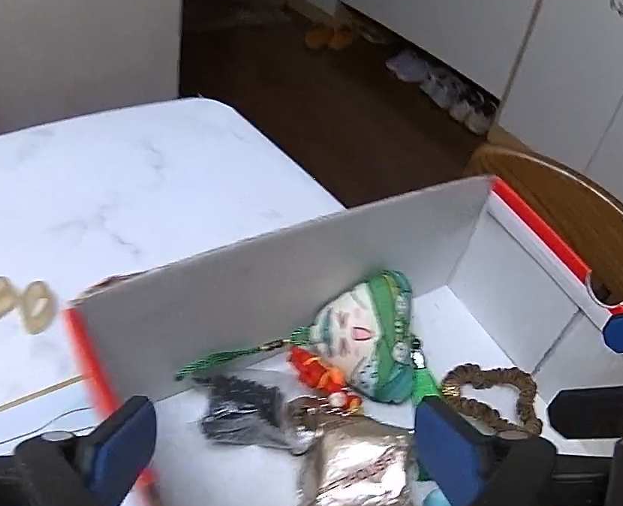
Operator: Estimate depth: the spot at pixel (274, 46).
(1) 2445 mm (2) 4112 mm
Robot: 1
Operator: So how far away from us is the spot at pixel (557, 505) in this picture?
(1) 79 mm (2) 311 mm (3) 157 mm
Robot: 1
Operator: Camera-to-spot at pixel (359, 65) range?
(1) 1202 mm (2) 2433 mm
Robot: 2
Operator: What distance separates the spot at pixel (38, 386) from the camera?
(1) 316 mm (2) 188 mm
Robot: 1
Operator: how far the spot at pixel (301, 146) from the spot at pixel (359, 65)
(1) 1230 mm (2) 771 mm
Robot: 2
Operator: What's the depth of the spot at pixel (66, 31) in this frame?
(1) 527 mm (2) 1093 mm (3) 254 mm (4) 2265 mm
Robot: 2
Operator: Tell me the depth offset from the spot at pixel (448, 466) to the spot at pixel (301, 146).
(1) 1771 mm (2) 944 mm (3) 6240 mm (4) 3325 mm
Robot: 1
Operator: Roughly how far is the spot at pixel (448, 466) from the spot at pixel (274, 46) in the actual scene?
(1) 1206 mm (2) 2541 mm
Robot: 2
